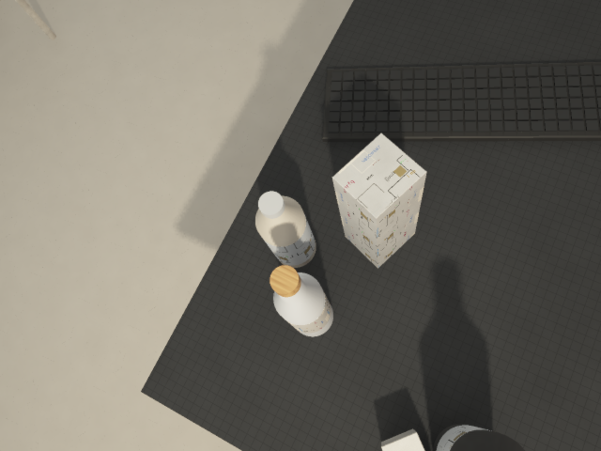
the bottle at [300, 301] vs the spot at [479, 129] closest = the bottle at [300, 301]
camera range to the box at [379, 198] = 55.2 centimeters
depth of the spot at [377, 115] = 81.1 centimeters
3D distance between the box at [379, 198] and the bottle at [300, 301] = 14.1 centimeters
